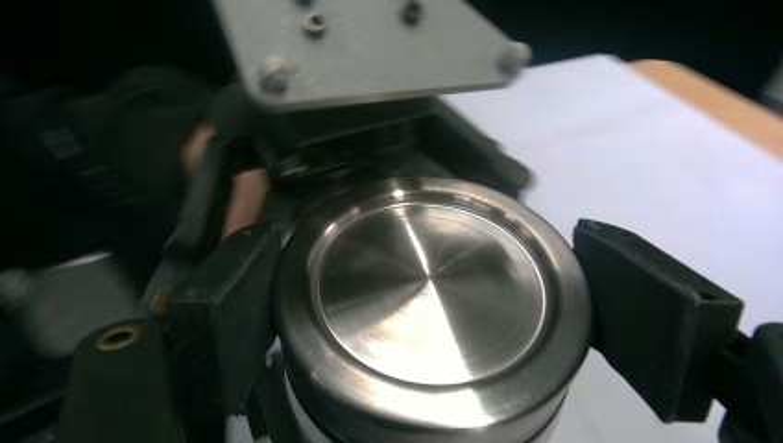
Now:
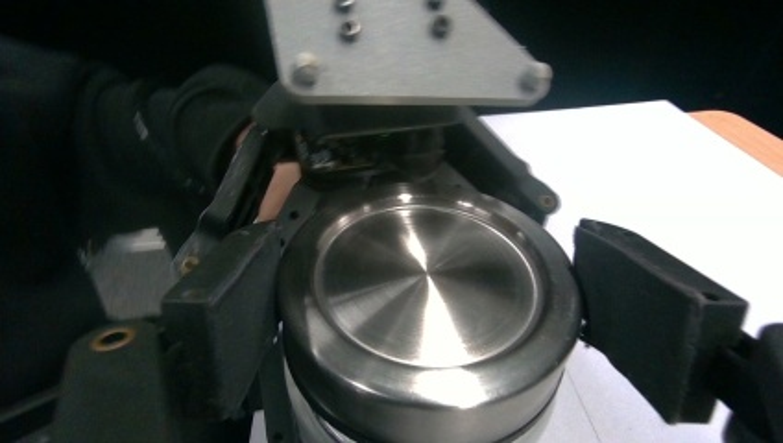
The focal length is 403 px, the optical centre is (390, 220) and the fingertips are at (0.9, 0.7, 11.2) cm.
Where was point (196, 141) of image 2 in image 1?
[137, 153]
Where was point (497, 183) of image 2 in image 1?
[473, 167]
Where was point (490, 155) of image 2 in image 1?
[464, 141]
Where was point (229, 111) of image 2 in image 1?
[168, 118]
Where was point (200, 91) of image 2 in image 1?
[131, 98]
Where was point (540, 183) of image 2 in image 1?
[511, 160]
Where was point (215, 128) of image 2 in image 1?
[155, 137]
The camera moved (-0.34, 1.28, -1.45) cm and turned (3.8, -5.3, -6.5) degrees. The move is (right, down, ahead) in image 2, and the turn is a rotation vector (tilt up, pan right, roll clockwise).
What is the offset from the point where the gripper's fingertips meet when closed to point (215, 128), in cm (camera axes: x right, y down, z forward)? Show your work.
Same point in image 1: (155, 137)
Lens distortion: small
Without the rotation = (155, 137) rotated by (-3.8, 5.3, 6.5) degrees = (214, 145)
Shift in y = 145 - 128 = 17 px
Pixels from centre = 145 - 220 = -75 px
Depth = (focal length × move down - pixels from centre × move ahead) / shift = (403 × 1.28 - (-75) × (-1.45)) / 17 = (515.84 - 108.75) / 17 = 407.09 / 17 = 23.9 cm
Right of the camera = (x - centre x) × depth / focal length = (215 - 390) × 23.9 / 403 = -10.4 cm
Down from the camera = (y - centre y) × depth / focal length = (128 - 220) × 23.9 / 403 = -5.5 cm
Offset = (right, down, depth) - fingertips = (-10.4, -5.5, 23.9) - (0.9, 0.7, 11.2) = (-11.3, -6.2, 12.7) cm
Between the fingers? no
